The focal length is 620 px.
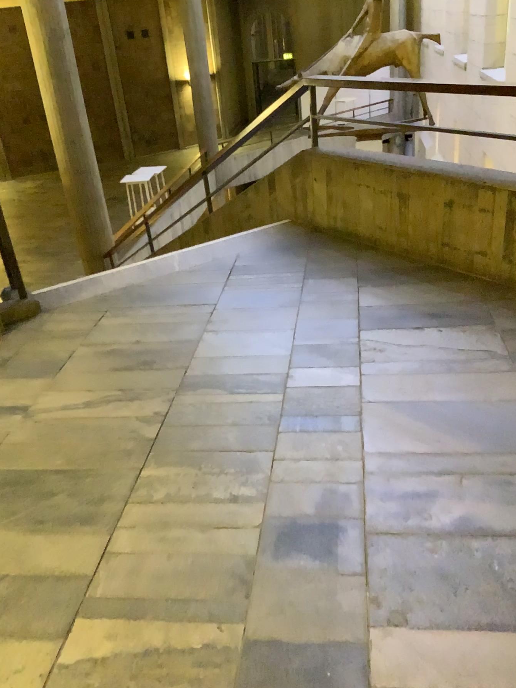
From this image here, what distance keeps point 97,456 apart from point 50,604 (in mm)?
637

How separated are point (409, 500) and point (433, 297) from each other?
1501 mm

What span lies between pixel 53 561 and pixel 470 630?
1.16 m

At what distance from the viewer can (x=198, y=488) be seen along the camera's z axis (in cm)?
203

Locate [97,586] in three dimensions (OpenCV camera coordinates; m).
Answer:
(-0.44, 0.67, 1.71)

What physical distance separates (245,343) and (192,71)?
79.8 inches

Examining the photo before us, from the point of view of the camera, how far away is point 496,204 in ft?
9.90

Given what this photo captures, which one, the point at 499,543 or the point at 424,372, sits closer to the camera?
the point at 499,543

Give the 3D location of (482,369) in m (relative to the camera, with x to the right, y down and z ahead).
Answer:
(0.90, 0.10, 2.47)

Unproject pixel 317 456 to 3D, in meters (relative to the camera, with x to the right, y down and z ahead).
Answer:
(0.20, 0.39, 2.12)

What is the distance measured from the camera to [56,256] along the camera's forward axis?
3.79 metres

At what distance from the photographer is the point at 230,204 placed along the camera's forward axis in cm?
491

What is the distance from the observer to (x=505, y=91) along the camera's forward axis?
9.54 feet

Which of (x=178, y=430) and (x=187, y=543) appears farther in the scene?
(x=178, y=430)

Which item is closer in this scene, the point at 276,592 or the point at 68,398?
the point at 276,592

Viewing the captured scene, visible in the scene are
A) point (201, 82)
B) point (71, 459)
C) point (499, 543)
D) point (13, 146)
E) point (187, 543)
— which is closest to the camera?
point (499, 543)

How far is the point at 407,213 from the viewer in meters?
3.55

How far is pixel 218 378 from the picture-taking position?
264 centimetres

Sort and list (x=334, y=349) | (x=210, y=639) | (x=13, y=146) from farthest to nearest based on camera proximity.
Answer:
(x=13, y=146) → (x=334, y=349) → (x=210, y=639)

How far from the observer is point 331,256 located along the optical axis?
3.82 m

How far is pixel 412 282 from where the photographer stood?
332 centimetres

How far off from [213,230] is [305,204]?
701 mm

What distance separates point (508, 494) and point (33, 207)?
284 cm
